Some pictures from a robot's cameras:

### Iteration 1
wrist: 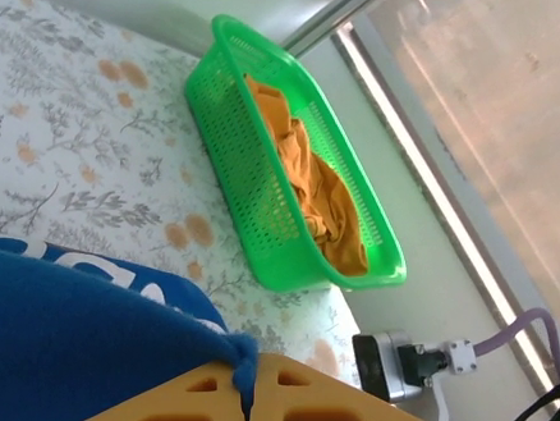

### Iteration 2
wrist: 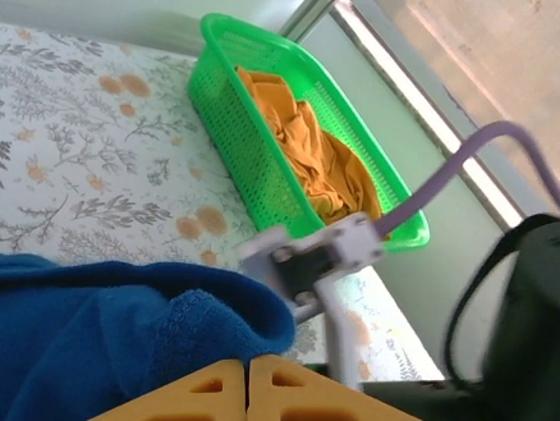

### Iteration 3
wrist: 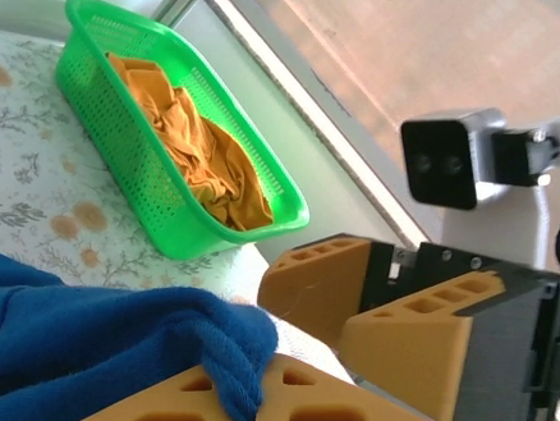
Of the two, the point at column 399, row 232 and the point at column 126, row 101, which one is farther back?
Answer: The point at column 399, row 232
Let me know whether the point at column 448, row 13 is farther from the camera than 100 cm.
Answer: No
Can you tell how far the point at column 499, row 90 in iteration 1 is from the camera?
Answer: 73.5 cm
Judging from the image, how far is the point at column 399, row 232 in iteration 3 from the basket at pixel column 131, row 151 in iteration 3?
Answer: 43.4 cm
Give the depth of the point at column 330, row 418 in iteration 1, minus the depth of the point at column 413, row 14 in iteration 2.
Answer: -71.3 cm
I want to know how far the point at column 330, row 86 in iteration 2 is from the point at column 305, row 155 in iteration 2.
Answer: 15.8 cm
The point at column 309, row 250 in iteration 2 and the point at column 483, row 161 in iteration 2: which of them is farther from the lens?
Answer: The point at column 483, row 161 in iteration 2
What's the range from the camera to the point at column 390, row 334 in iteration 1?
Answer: 32.0 cm
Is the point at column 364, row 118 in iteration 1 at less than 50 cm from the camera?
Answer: No
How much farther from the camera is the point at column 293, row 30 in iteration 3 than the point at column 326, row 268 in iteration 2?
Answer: 59.1 cm
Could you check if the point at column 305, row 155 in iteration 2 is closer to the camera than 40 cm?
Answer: No
